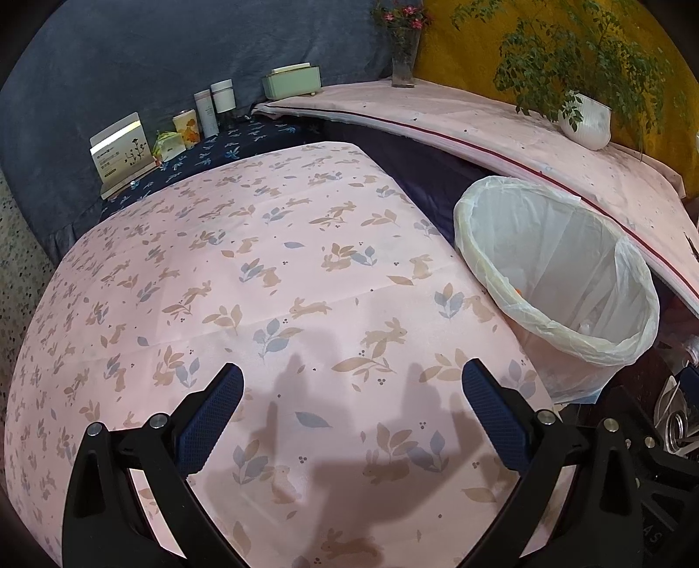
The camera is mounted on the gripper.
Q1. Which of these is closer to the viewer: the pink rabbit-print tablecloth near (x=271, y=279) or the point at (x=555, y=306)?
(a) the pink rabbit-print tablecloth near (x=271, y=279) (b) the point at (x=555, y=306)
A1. a

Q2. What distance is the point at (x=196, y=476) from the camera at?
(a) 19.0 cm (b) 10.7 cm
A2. b

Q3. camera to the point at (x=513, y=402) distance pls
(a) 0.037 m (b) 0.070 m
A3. b

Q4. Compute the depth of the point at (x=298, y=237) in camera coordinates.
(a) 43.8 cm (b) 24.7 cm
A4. b

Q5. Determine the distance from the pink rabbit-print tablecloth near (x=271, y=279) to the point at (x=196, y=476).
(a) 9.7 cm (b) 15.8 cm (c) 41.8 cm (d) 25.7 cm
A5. b

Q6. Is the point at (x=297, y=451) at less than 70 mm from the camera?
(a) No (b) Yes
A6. a

